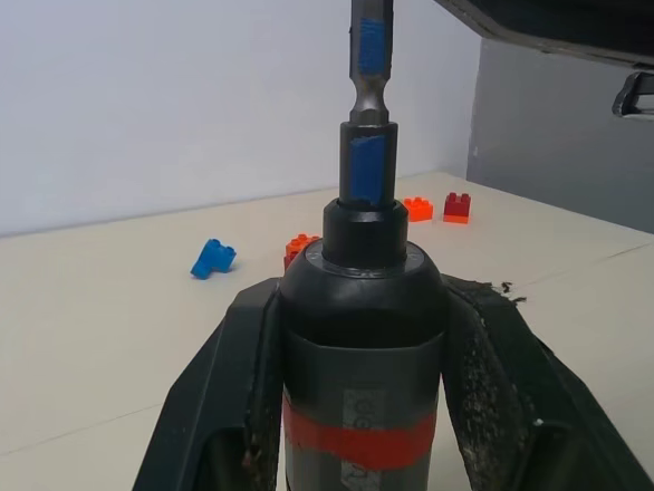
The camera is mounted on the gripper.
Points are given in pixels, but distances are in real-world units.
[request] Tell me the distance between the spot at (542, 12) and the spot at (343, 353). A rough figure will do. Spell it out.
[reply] Six centimetres
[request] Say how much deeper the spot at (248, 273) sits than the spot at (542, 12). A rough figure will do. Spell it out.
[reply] Thirty-six centimetres
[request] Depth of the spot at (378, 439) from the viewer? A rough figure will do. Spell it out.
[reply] Eight centimetres
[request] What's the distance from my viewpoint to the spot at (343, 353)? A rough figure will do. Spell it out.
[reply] Eight centimetres
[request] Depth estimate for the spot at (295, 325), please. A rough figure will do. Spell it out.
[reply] Eight centimetres
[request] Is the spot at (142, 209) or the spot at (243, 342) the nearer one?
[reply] The spot at (243, 342)
